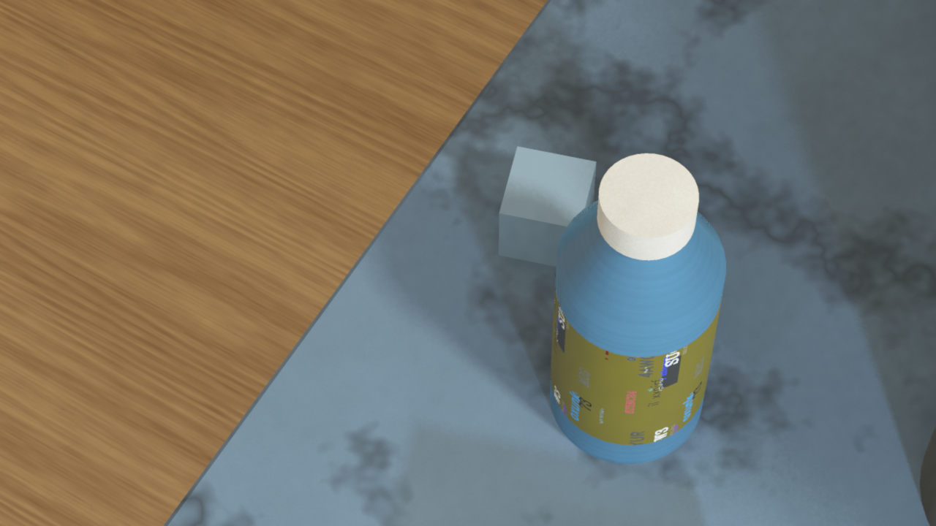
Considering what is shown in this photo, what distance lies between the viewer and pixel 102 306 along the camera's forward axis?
1.64 metres

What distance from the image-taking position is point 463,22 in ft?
5.79

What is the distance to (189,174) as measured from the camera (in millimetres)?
1694

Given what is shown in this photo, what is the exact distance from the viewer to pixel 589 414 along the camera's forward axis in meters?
0.75

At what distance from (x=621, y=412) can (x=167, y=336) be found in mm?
922

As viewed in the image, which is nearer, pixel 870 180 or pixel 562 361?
pixel 562 361

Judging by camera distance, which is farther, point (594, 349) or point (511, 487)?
point (511, 487)

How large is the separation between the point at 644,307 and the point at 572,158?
12.5 cm

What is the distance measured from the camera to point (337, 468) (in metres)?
0.77

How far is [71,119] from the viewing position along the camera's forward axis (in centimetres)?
172.1

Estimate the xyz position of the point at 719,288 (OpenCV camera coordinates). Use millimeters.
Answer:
(79, 8, 703)

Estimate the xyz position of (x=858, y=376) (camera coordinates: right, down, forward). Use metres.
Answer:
(0.137, 0.040, 0.791)

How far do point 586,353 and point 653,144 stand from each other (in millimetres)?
147

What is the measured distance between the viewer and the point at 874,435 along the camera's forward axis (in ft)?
2.56

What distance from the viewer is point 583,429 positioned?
76.3 centimetres

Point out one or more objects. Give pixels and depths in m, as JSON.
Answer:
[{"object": "bottle", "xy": [635, 313], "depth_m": 0.692}]

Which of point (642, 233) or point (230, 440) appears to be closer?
point (642, 233)

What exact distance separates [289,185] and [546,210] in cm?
91.1
